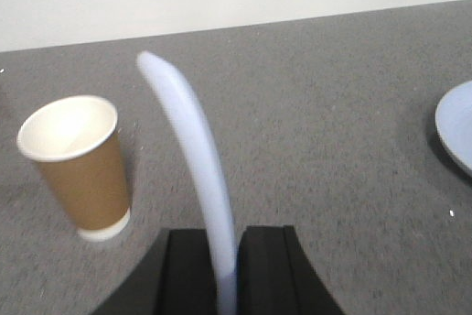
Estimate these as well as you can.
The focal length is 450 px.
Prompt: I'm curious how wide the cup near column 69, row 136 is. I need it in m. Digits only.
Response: 0.072

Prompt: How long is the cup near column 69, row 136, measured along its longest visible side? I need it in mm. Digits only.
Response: 142

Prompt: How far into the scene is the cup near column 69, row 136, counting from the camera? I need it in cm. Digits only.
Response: 44.8

